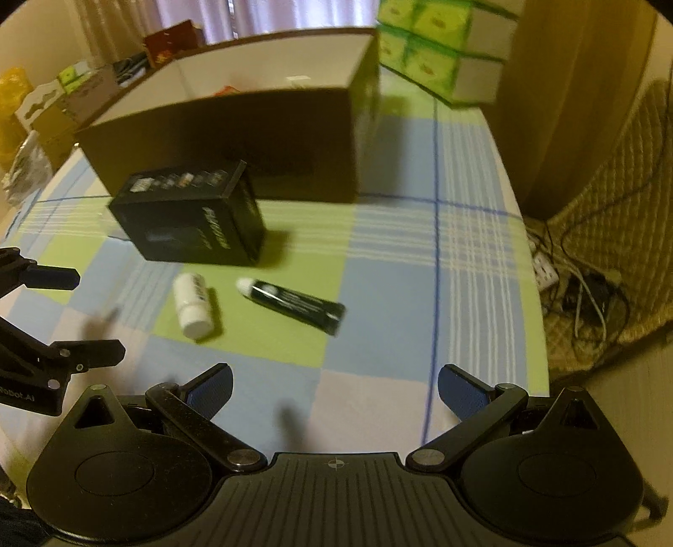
In this picture, how far from the camera is the spot at pixel <466, 265>? [centimeters] Answer: Around 24.4 cm
delta depth the spot at pixel <407, 256> vs the spot at pixel <503, 402>? [centimeters] Answer: Around 17.5 cm
Depth to the spot at pixel <283, 254>, please. [centimeters] Answer: Around 26.4 cm
From where this photo was taken, how far away is the spot at pixel <465, 177>? [centimeters] Answer: Around 30.1 cm
Distance of the spot at pixel <427, 195> from the lens? [centimeters] Answer: Around 28.9 cm
Tell me if the spot at pixel <136, 98> is beyond 23 cm from the camera. Yes or no? Answer: Yes
